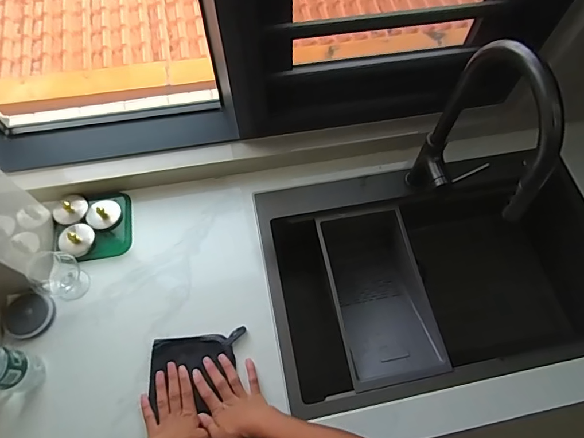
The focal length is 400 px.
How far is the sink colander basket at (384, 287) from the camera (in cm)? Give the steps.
Edge pixels: (363, 212), (403, 383)
Real size: about 38.9 cm
Size in the image = sqrt((403 - 363)^2 + (383 - 212)^2) = 176 px
Depth = focal length * real size / size in the image = 400 * 38.9 / 176 = 88.4 cm
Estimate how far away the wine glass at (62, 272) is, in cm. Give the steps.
Edge pixels: (26, 276), (89, 276)
Real size: about 11.9 cm
Size in the image = 89 - 26 = 63 px
Depth = focal length * real size / size in the image = 400 * 11.9 / 63 = 75.6 cm
